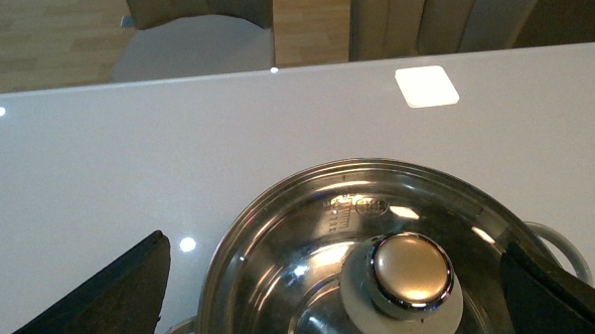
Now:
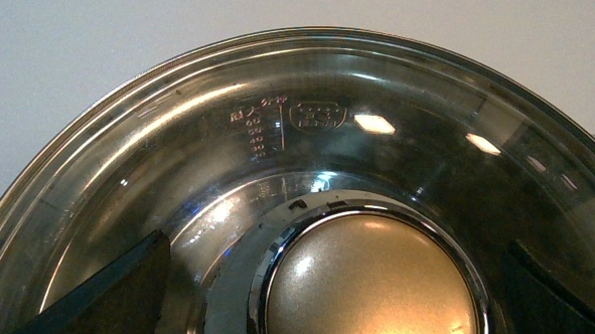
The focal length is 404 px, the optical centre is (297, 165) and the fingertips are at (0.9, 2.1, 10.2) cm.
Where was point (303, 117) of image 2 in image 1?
[363, 207]
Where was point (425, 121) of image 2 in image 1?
[433, 208]
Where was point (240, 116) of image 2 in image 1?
[328, 204]
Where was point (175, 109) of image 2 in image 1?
[298, 198]
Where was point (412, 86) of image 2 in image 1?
[426, 191]
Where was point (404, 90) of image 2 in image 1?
[422, 193]
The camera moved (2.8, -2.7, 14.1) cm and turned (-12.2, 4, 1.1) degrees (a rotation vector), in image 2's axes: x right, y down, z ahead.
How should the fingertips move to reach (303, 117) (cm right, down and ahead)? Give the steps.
Match in image 1: (363, 207)
Lens distortion: small
Without the rotation = (363, 207) rotated by (12.2, -4, -1.1) degrees = (334, 120)
Parallax in x = 334 - 303 = 31 px
Pixels from centre = 334 - 297 = 37 px
Depth = (focal length × move right - pixels from centre × move ahead) / parallax = (404 × 2.8 - 37 × 14.1) / 31 = (1131.2 - 521.7) / 31 = 609.5 / 31 = 19.7 cm
Right of the camera = (x - centre x) × depth / focal length = (303 - 297) × 19.7 / 404 = 0.3 cm
Down from the camera = (y - centre y) × depth / focal length = (117 - 165) × 19.7 / 404 = -2.3 cm
From the fingertips = (right, down, depth) - fingertips = (0.3, -2.3, 19.7) - (0.9, 2.1, 10.2) = (-0.6, -4.4, 9.5) cm
Would closing now pinch that exact spot? no
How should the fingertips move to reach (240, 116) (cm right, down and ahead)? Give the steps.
Match in image 1: (328, 204)
Lens distortion: small
Without the rotation = (328, 204) rotated by (12.2, -4, -1.1) degrees = (300, 117)
Parallax in x = 300 - 240 = 60 px
Pixels from centre = 300 - 297 = 3 px
Depth = (focal length × move right - pixels from centre × move ahead) / parallax = (404 × 2.8 - 3 × 14.1) / 60 = (1131.2 - 42.3) / 60 = 1088.9 / 60 = 18.1 cm
Right of the camera = (x - centre x) × depth / focal length = (240 - 297) × 18.1 / 404 = -2.6 cm
Down from the camera = (y - centre y) × depth / focal length = (116 - 165) × 18.1 / 404 = -2.2 cm
From the fingertips = (right, down, depth) - fingertips = (-2.6, -2.2, 18.1) - (0.9, 2.1, 10.2) = (-3.5, -4.3, 7.9) cm
Would closing now pinch that exact spot? no
